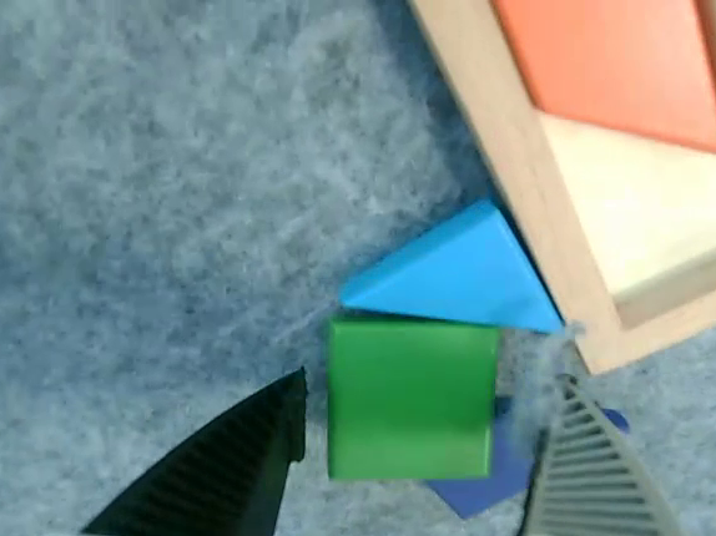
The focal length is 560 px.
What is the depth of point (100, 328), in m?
0.12
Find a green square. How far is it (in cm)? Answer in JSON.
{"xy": [412, 397], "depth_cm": 12.0}
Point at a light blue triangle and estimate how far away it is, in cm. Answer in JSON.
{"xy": [457, 276], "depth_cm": 11.1}
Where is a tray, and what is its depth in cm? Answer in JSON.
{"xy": [503, 138], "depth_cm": 9.5}
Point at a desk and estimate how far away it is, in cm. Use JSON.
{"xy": [115, 187], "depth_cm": 10.6}
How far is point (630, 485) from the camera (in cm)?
8.8
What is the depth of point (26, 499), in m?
0.15
